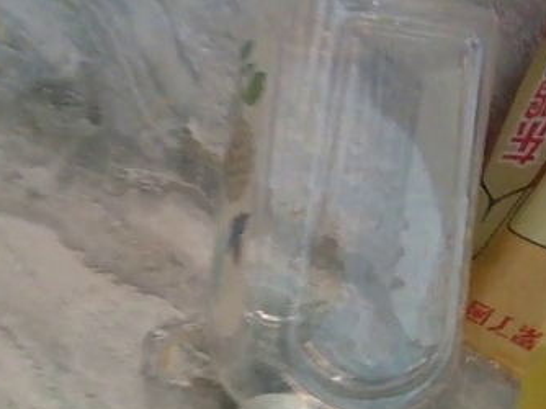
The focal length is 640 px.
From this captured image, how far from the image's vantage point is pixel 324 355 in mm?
156

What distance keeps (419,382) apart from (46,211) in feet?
0.358

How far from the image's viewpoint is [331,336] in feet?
0.509

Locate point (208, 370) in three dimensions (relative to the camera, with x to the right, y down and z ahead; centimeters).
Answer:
(-2.1, 5.1, 20.4)

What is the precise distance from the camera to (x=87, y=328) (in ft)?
0.622

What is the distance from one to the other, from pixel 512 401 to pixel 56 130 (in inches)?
5.64

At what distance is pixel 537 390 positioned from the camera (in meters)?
0.097

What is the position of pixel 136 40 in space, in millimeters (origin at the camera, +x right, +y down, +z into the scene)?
(-40, -48, 183)

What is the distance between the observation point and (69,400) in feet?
0.625

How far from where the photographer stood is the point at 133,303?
0.634ft

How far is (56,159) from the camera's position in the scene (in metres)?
0.180

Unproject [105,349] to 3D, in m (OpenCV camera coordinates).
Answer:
(-0.050, 0.043, 0.192)

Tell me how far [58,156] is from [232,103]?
2.16 inches

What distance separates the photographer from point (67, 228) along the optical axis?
18.4cm

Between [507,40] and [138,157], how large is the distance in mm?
132

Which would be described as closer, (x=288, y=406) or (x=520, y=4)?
(x=288, y=406)

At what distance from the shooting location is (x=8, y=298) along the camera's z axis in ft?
0.593

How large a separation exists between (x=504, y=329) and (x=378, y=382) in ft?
0.126

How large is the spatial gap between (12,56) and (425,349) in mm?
134
